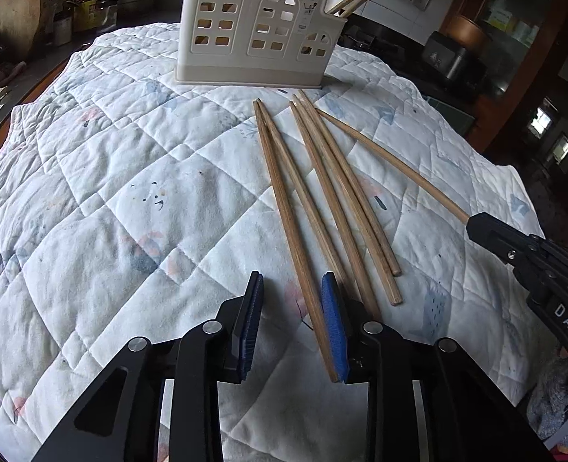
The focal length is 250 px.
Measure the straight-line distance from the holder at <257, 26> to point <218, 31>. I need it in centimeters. 4.1cm
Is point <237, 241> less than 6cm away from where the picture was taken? No
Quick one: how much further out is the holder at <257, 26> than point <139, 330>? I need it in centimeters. 9.6cm
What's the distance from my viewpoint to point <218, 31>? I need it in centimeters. 19.0cm
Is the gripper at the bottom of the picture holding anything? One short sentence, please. It doesn't clearly seem to be holding anything, though its black fingers are right by the ends of some wooden sticks.
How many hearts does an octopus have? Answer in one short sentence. An octopus has three hearts.
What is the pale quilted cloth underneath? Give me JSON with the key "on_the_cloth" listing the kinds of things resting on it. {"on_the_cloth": ["thin wooden sticks", "white container with square holes"]}
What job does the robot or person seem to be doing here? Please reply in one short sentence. It seems to be picking up or sorting thin wooden sticks that look like chopsticks.
